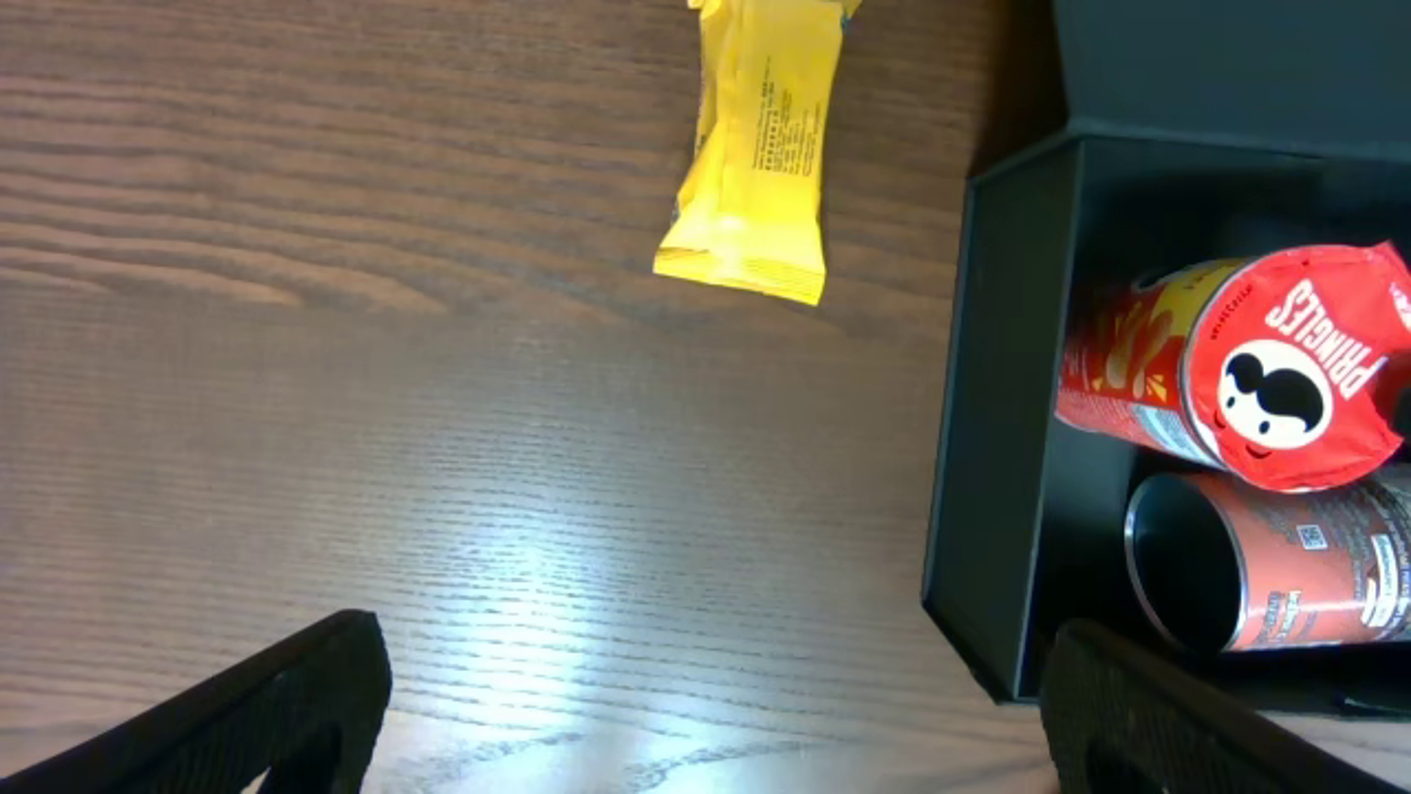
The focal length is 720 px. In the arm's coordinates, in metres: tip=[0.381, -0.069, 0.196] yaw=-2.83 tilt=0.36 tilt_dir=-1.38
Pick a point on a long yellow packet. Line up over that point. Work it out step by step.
Long yellow packet: pixel (741, 241)
Going straight down, the gripper lands at: (685, 432)
Offset right in the image: about 0.020 m
Offset up in the image: about 0.075 m
Image right, in the arm's axes = (cos(yaw), sin(yaw)) = (cos(-2.83), sin(-2.83)) = (-0.952, -0.307)
Image up, in the arm's axes = (-sin(yaw), cos(yaw)) = (0.307, -0.952)
Move = offset right * image right + offset up * image up = 0.020 * (-0.952, -0.307) + 0.075 * (0.307, -0.952) = (0.004, -0.078) m
New position = tip + move = (0.381, -0.069) + (0.004, -0.078) = (0.385, -0.147) m
Length of the move = sqrt(0.004^2 + (-0.078)^2) = 0.078 m
Lined up already (within 0.02 m)? 0.078 >= 0.02, so no
